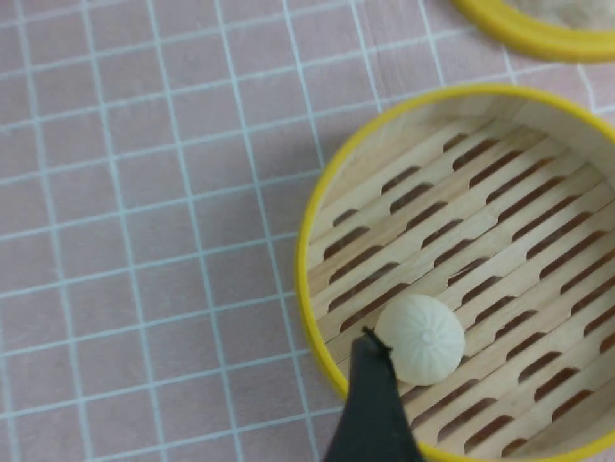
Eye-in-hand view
Operator: The point at (425, 163) — depth (centimeters)?
Robot: Somewhere near 37 cm.
Operator: Which is the more distant of the point at (553, 118) and the point at (586, 101)?
Robot: The point at (586, 101).
Operator: Between the point at (409, 20) and the point at (491, 115), which is at greater depth?
Robot: The farther one is the point at (409, 20).
